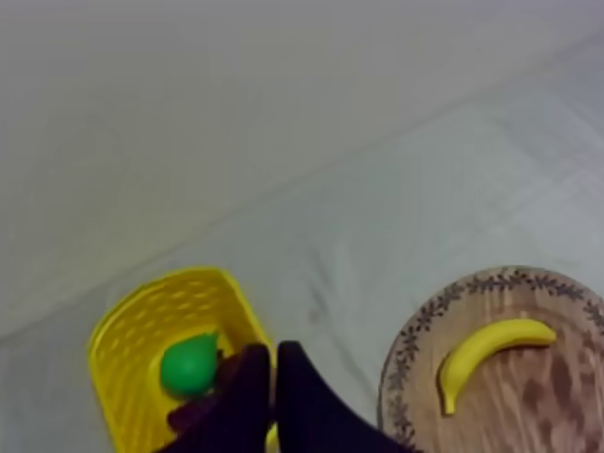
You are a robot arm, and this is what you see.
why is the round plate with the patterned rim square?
it's not square, it's round
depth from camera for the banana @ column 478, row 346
About 49.4 centimeters.
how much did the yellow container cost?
Can't tell the price from a photo.
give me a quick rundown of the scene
A pale surface holds a yellow container on the left and a round brown plate with a dark patterned rim on the right. The container has a rounded green item and something dark reddish in it, and a curved yellow item sits on the plate. Dark gripper fingers show at the bottom edge.
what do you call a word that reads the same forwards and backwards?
It's called a palindrome, like "level".
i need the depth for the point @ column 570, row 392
About 44.9 centimeters.
